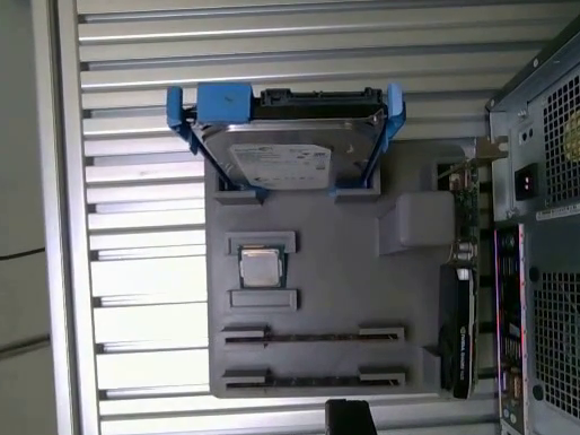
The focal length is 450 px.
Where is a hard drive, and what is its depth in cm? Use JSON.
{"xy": [282, 158], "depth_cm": 27.2}
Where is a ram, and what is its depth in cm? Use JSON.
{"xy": [310, 336], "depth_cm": 36.6}
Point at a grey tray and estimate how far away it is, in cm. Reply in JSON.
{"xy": [326, 271], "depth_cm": 36.8}
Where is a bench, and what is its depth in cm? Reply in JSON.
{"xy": [135, 102], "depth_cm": 37.4}
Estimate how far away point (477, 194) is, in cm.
29.2
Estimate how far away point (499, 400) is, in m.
0.378
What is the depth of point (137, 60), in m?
0.375
